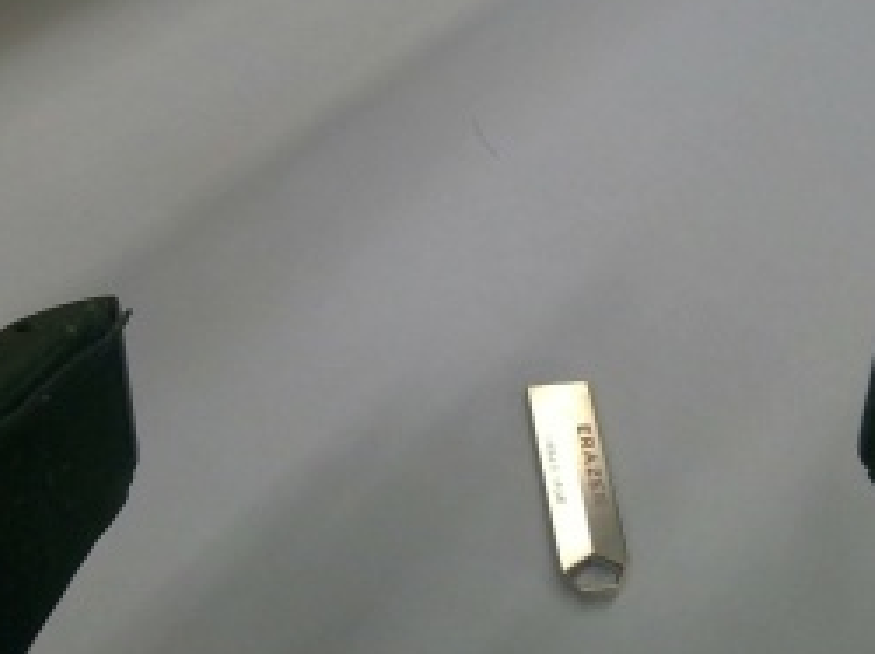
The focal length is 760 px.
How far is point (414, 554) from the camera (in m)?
0.132
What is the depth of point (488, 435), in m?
0.143
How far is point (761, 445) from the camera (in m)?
0.143
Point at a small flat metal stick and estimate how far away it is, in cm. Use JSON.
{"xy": [575, 484], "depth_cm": 13.6}
